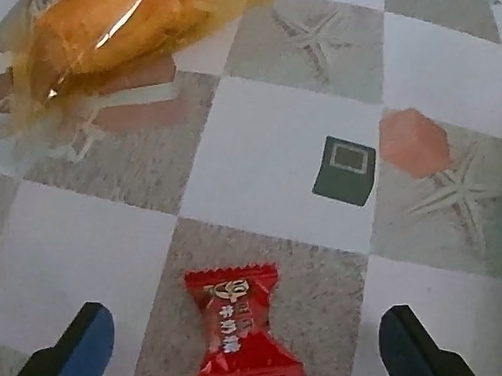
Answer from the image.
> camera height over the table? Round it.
It's 13 centimeters up.
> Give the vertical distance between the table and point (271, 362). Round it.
Its height is 2 centimeters.
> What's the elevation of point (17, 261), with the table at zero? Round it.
It's 0 centimeters up.
